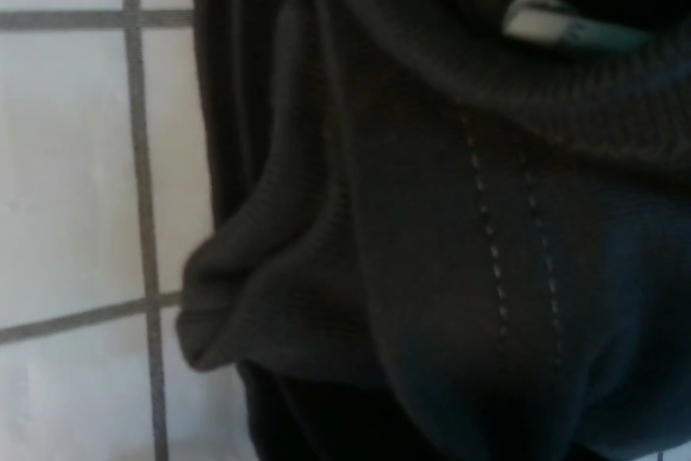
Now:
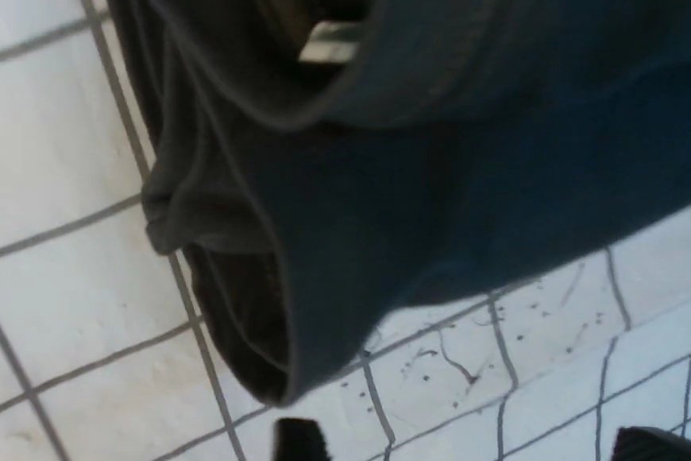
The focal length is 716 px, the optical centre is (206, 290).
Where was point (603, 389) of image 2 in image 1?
out of view
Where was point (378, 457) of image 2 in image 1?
out of view
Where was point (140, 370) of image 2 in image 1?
out of view
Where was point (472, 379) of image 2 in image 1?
out of view
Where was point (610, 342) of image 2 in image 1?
out of view
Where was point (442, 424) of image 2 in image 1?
out of view
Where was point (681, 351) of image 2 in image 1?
out of view
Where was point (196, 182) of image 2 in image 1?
moved
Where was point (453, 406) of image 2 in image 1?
out of view
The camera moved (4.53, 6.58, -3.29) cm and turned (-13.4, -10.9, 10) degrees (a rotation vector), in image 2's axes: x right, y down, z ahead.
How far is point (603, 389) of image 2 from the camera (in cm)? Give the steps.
Match in image 1: out of view, so can't triangulate
Estimated depth: about 28.3 cm
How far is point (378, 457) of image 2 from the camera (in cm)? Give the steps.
Match in image 1: out of view, so can't triangulate
Estimated depth: about 24.9 cm
